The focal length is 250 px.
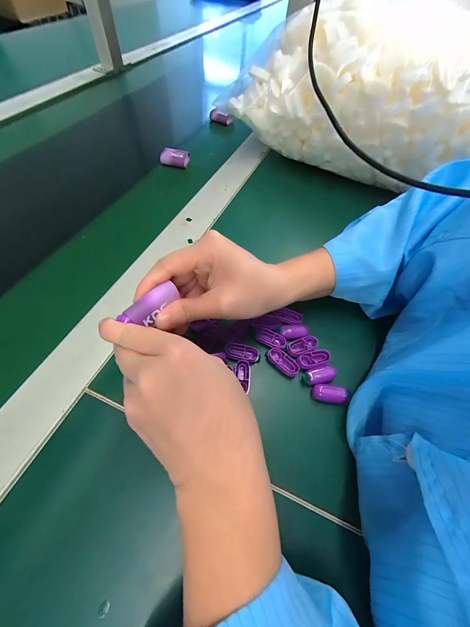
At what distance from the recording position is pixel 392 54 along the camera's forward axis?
29.0 cm

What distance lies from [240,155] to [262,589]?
0.53 m

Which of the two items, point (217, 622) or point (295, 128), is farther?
point (295, 128)

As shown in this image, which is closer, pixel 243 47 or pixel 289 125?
pixel 289 125

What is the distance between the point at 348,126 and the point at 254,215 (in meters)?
0.17

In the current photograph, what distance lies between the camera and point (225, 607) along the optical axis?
112 mm

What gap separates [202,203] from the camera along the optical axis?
1.233ft

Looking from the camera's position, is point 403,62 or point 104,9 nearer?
point 403,62

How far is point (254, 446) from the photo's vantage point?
150 mm

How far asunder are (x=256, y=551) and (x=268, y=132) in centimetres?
48.8

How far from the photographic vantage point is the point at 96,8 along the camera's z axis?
1.750 ft

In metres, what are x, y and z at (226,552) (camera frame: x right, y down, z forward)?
(-0.004, 0.114, 0.121)

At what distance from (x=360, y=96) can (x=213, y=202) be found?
228 mm

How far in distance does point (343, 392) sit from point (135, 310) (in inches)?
7.86

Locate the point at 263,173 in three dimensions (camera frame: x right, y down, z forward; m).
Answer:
(0.047, -0.231, 0.418)

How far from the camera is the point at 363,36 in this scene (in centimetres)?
29.2

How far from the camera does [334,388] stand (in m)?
0.24

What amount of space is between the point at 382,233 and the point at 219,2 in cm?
160.2

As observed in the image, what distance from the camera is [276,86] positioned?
34.5 centimetres

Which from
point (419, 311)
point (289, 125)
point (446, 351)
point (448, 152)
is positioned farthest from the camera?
point (289, 125)

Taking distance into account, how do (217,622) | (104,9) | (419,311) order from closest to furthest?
(217,622) → (419,311) → (104,9)

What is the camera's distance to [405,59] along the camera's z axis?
11.14 inches

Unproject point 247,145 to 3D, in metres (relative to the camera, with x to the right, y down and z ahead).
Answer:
(0.024, -0.310, 0.468)
